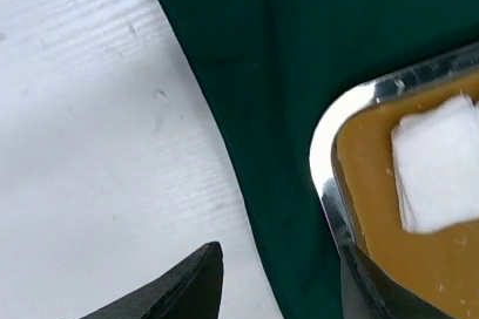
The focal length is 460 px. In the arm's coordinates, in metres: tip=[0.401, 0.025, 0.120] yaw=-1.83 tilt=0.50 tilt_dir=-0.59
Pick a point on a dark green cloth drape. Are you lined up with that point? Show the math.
Dark green cloth drape: pixel (291, 7)
Spot straight below the gripper: (257, 154)
Error right in the picture ≈ 0.017 m
Error up in the picture ≈ 0.071 m
Picture right, in the arm's axes = (cos(yaw), sin(yaw)) = (cos(-1.83), sin(-1.83)) = (-0.256, -0.967)
Picture up, in the arm's axes = (-sin(yaw), cos(yaw)) = (0.967, -0.256)
Move = error right * picture right + error up * picture up = 0.017 * (-0.256, -0.967) + 0.071 * (0.967, -0.256) = (0.064, -0.035) m
Goal = tip + move = (0.401, 0.025) + (0.064, -0.035) = (0.465, -0.010) m
Length of the move = sqrt(0.064^2 + (-0.035)^2) = 0.073 m
Lined up (within 0.02 m)? 0.073 >= 0.02, so no
